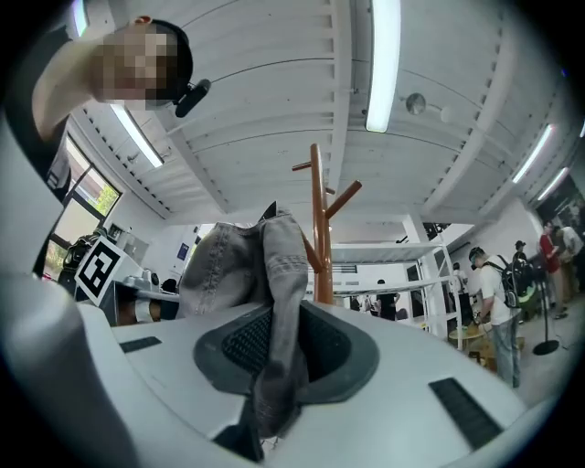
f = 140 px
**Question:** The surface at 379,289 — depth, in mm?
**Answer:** Around 1200 millimeters.

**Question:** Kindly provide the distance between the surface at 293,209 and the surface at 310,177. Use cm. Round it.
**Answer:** It comes to 70 centimeters.

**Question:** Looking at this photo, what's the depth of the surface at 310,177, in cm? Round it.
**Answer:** The surface at 310,177 sits about 195 centimeters away.

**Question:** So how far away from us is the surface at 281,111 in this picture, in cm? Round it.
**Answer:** Estimated at 117 centimeters.

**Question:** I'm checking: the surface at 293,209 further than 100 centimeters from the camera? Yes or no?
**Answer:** Yes.

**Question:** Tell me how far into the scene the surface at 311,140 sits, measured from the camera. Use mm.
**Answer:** 1456 millimeters.

